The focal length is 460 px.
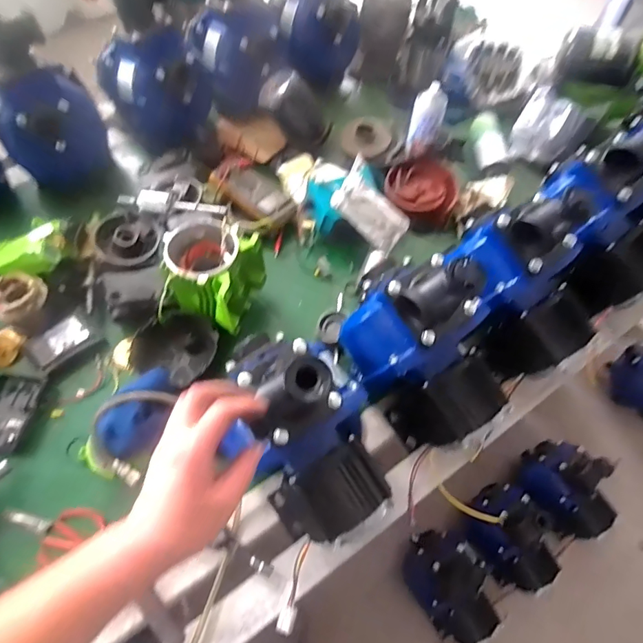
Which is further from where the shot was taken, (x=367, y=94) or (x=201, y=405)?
(x=367, y=94)

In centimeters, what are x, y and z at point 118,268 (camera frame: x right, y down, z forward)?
(-37.4, -9.5, 84.8)

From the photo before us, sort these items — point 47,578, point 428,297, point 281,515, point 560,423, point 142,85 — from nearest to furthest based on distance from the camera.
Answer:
point 47,578, point 428,297, point 281,515, point 142,85, point 560,423

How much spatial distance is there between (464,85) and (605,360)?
104.5cm

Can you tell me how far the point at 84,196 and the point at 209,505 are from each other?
910 mm

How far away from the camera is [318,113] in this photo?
1.049 m

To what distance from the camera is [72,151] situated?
919 millimetres

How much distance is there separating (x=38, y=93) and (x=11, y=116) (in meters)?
0.067

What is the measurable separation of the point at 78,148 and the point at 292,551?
854mm

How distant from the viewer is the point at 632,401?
4.956ft

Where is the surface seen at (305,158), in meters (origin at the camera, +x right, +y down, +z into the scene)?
(-0.034, -0.346, 0.994)

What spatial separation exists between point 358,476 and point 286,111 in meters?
0.805

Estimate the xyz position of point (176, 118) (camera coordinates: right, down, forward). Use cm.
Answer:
(-30.7, -42.8, 99.2)

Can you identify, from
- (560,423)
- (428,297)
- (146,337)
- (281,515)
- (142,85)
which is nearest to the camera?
(428,297)

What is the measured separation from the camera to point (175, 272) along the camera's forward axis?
2.374 feet

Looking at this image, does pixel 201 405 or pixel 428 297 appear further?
pixel 428 297

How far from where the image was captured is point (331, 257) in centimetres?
93.7

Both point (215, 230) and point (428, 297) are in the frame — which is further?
point (215, 230)

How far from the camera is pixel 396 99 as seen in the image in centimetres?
116.7

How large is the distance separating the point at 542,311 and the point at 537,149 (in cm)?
53.1

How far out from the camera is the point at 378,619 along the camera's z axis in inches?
47.02

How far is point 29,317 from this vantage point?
796mm

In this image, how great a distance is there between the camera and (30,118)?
0.844 metres
